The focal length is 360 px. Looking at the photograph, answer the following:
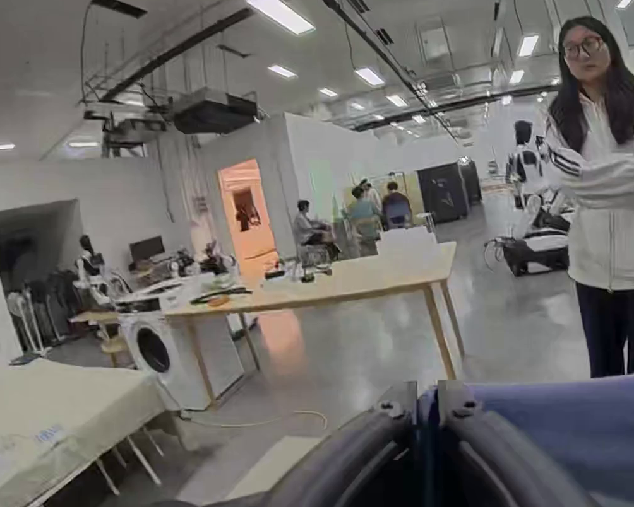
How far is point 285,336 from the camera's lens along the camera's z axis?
3.63 meters

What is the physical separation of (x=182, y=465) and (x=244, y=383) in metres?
1.00

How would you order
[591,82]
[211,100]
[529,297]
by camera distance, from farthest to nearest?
1. [211,100]
2. [529,297]
3. [591,82]

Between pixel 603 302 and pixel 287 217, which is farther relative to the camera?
pixel 287 217

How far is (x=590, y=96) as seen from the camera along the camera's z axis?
2.618ft

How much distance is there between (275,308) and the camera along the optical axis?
186.1 centimetres

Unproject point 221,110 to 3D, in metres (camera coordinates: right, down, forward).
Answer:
(-1.897, -2.599, 6.360)

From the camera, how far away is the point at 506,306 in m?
2.74

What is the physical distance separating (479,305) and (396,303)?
39.77 inches

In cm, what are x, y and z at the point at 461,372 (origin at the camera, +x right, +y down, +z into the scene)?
(85.8, 75.7, 202.1)

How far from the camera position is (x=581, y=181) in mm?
802

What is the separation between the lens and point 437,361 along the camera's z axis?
225.6 cm

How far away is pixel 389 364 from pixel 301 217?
4391 mm

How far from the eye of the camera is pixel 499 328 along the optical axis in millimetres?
2390

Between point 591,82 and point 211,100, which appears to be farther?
point 211,100

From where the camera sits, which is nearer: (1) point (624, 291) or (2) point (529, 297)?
(1) point (624, 291)

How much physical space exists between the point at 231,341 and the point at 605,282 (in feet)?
8.33

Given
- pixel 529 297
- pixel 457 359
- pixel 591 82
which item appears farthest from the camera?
pixel 529 297

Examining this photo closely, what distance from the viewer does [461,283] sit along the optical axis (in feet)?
12.13

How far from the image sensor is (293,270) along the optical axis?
2.30 m

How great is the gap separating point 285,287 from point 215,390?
1.08 metres

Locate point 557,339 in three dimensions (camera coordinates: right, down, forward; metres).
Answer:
(1.515, 0.600, 1.918)

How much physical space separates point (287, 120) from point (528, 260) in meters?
5.06
